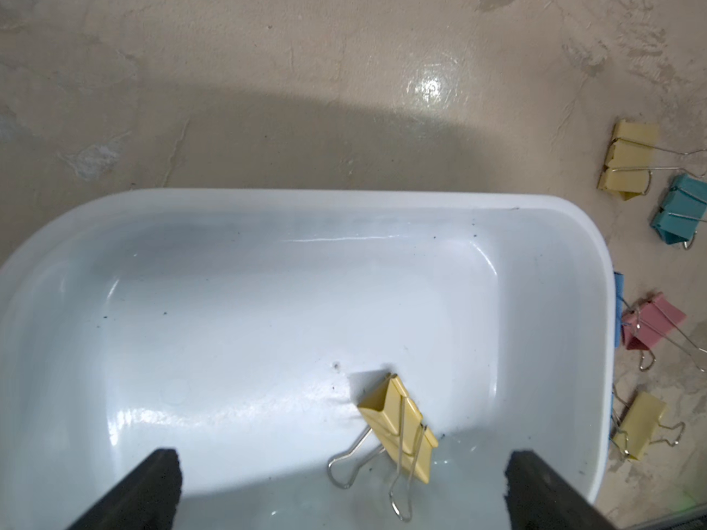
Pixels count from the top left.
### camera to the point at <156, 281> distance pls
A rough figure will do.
It's roughly 156 millimetres from the lens.

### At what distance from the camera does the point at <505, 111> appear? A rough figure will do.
Maybe 241 millimetres.

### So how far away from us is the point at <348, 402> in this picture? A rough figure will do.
I'd say 200 millimetres.

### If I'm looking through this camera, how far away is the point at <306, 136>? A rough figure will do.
Depth: 193 millimetres.

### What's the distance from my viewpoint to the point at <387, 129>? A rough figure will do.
I'd estimate 210 millimetres.

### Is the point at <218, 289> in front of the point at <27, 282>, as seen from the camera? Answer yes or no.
No.

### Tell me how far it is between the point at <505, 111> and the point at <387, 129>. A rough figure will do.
Estimated: 89 millimetres.

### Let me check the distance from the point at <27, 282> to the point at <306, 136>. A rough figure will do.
That's roughly 135 millimetres.

